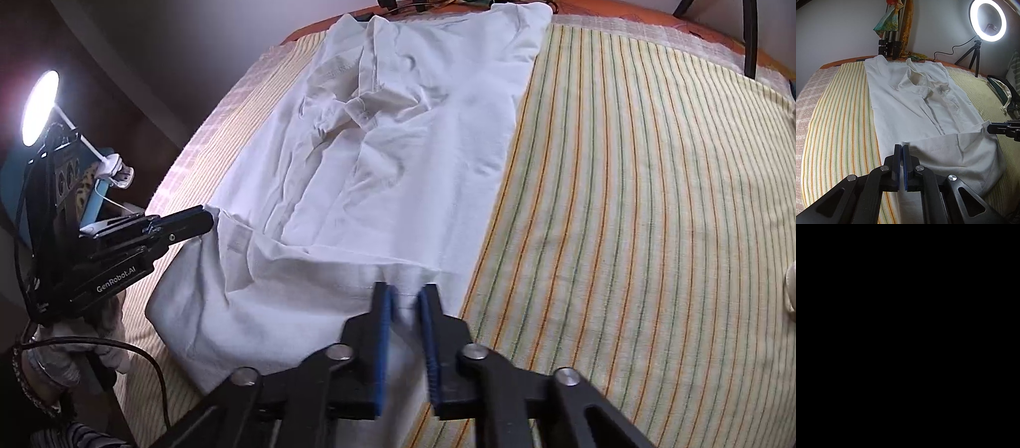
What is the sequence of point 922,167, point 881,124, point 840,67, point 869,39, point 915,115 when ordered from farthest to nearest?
point 869,39, point 840,67, point 915,115, point 881,124, point 922,167

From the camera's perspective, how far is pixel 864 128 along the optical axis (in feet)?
0.492

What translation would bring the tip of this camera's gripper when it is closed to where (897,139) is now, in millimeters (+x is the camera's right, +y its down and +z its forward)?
(-3, -6, 13)

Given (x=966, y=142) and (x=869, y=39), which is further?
(x=869, y=39)

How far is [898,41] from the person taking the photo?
1.014 ft

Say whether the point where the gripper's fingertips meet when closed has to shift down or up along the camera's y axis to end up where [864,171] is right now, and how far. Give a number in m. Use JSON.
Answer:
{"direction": "down", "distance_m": 0.031}

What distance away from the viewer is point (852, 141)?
13.1 cm

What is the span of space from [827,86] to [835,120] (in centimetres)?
12.3

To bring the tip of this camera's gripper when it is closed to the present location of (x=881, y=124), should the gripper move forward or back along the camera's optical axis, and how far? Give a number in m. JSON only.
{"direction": "forward", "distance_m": 0.023}

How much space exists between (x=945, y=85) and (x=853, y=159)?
22.7cm

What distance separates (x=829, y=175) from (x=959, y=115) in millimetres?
247

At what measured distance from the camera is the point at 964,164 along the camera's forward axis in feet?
0.431

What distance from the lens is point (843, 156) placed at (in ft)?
0.372

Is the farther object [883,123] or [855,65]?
[855,65]

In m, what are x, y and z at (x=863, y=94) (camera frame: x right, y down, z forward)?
(-0.087, -0.035, 0.195)

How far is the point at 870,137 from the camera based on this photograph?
142mm

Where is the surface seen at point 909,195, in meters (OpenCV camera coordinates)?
(0.004, 0.094, 0.091)

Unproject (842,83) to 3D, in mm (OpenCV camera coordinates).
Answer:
(-156, -71, 211)

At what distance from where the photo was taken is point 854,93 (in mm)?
195

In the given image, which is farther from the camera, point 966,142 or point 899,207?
point 966,142

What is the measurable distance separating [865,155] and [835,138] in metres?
0.057

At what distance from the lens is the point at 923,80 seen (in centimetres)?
23.4

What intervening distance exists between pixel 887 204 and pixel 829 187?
0.078 m

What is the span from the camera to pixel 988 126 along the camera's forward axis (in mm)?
176

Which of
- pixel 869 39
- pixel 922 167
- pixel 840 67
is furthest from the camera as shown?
pixel 869 39

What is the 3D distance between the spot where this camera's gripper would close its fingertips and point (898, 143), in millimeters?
8

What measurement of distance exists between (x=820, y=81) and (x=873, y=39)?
0.248 meters
